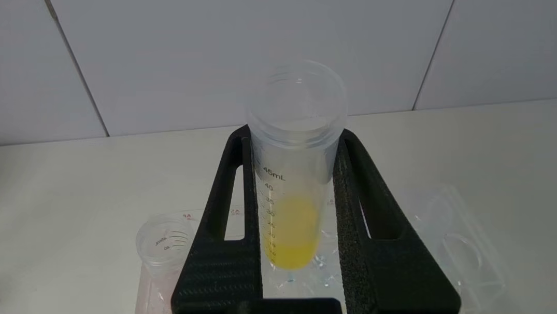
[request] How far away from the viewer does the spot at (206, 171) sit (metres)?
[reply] 0.385 m
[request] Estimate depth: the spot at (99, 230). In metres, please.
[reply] 0.328 m
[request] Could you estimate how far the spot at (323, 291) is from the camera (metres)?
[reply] 0.290 m
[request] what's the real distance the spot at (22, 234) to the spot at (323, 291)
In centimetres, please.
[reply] 29.6 cm
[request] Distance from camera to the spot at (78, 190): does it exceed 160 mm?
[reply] yep
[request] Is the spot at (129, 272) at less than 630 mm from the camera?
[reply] yep
